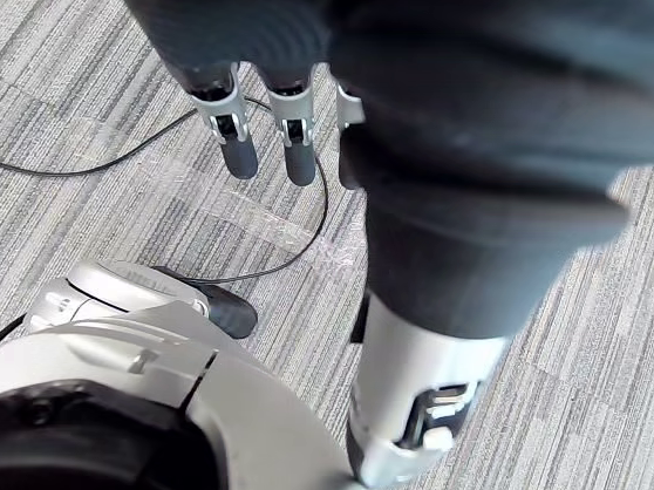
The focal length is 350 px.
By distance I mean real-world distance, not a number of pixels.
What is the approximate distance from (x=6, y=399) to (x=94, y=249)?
0.49 metres

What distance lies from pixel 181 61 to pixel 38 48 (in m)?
0.65

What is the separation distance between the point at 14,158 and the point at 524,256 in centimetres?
67.5

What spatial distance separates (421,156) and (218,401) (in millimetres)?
128

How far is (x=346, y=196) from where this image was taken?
2.061 feet

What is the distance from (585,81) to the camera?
0.118 ft

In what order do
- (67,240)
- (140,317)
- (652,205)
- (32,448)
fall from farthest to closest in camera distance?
(652,205)
(67,240)
(140,317)
(32,448)

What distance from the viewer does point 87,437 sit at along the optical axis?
0.11 meters

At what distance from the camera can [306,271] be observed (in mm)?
608

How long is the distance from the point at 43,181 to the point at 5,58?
18.3 cm

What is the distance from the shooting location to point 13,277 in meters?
0.52

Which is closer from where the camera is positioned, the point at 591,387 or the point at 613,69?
the point at 613,69

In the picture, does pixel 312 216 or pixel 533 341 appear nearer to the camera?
pixel 312 216

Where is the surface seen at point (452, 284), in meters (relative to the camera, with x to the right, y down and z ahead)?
(0.026, 0.008, 0.071)

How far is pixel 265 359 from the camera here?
1.933 ft

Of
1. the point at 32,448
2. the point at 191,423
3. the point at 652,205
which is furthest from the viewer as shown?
the point at 652,205

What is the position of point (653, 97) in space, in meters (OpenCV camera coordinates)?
(0.036, -0.016, 0.037)

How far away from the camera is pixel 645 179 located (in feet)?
2.75

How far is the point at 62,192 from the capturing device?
53.5 cm

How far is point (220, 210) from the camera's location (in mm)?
578

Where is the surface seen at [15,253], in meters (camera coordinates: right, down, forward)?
(-0.438, 0.012, 0.520)

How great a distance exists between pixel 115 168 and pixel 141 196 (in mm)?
54
